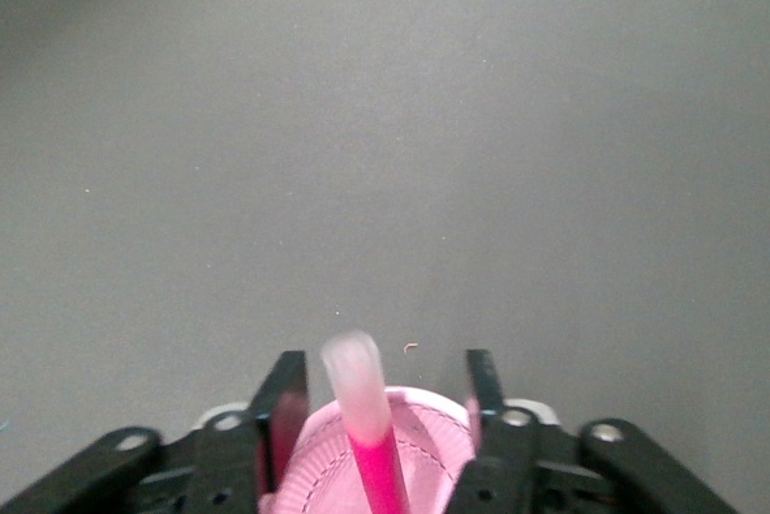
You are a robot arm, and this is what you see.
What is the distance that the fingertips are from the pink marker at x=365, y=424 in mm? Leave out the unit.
17
